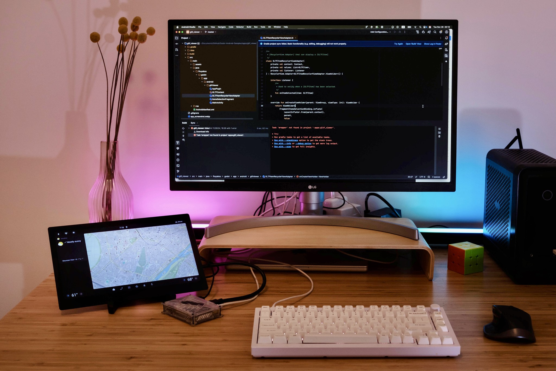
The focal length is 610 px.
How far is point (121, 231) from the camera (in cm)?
117.9
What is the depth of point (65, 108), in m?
1.513
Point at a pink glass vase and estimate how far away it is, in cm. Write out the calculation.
Position in the image: (110, 189)
Endpoints: (109, 142), (110, 220)
Size in pixels = √((110 − 109)² + (220 − 142)²) = 78 px
Actual size ≈ 17.9 cm
Distance = focal length × actual size ÷ size in pixels = 610 × 17.9 ÷ 78 = 140.0 cm
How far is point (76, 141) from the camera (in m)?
1.526
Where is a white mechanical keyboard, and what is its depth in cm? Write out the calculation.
Position in the image: (352, 331)
Endpoints: (254, 331), (454, 334)
Size in pixels = √((454 − 254)² + (334 − 331)²) = 200 px
Actual size ≈ 32.6 cm
Distance = focal length × actual size ÷ size in pixels = 610 × 32.6 ÷ 200 = 99.4 cm
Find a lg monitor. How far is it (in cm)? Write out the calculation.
Position in the image: (312, 104)
Endpoints: (170, 104), (455, 106)
Size in pixels = √((455 − 170)² + (106 − 104)²) = 285 px
Actual size ≈ 60.4 cm
Distance = focal length × actual size ÷ size in pixels = 610 × 60.4 ÷ 285 = 129.3 cm
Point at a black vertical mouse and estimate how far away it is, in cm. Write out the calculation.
Position in the image: (510, 325)
Endpoints: (485, 325), (534, 333)
Size in pixels = √((534 − 485)² + (333 − 325)²) = 50 px
Actual size ≈ 8.3 cm
Distance = focal length × actual size ÷ size in pixels = 610 × 8.3 ÷ 50 = 101.3 cm
